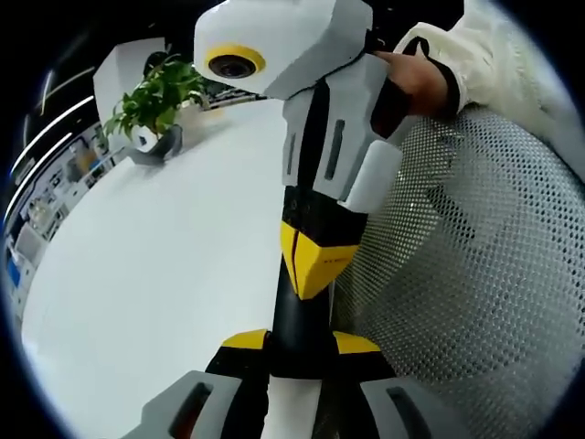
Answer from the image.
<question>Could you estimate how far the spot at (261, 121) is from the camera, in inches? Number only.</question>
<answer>22.3</answer>
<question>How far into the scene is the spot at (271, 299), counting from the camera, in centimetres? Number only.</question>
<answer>14.4</answer>
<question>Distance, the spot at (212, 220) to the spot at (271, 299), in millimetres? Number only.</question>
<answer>128</answer>
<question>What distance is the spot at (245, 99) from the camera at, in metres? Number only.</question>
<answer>1.661</answer>
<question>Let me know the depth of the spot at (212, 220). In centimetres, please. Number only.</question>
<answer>21.4</answer>
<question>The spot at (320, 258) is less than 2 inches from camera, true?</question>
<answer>Nope</answer>
